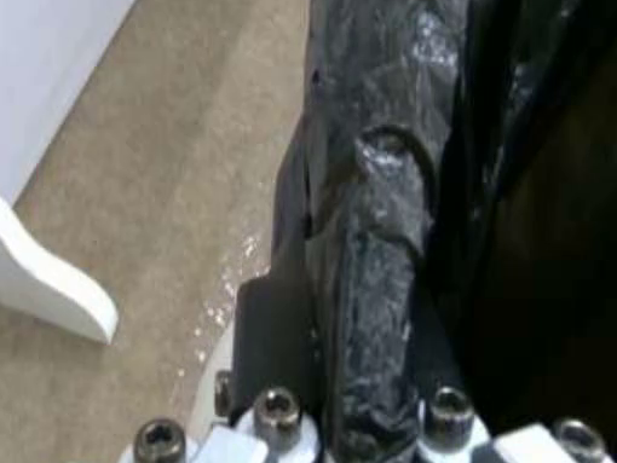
Q1. Compute the depth of the surface at (196,346) in camera coordinates.
A1. 575 mm

Q2. quick check: the surface at (29,219) or the surface at (401,179) closer to cam?
A2. the surface at (401,179)

Q3. What's the spatial distance between the surface at (196,346) and the surface at (401,179)?
A3. 494 mm

Q4. Is the surface at (15,394) nearer the camera than the surface at (419,397), or is it the reverse?
A4. the surface at (419,397)

Q5. Could you estimate how far the surface at (203,84) is from the camera?
A5. 754 mm

Q6. please estimate depth for the surface at (310,259)
A6. 116 mm

